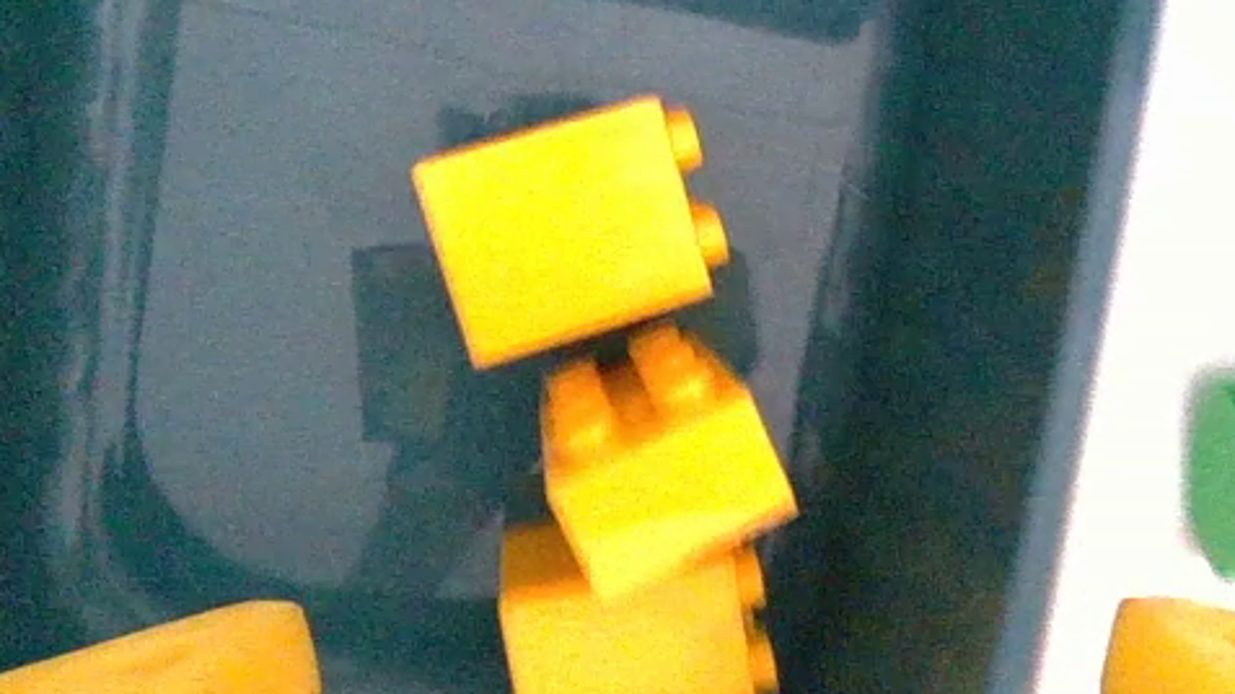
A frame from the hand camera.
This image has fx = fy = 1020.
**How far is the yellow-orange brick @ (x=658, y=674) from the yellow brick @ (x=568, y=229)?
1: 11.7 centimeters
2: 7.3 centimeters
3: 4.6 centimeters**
2

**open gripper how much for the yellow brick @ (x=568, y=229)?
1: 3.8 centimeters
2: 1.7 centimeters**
1

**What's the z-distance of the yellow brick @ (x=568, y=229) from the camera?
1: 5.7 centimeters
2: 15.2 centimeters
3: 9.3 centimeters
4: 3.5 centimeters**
2

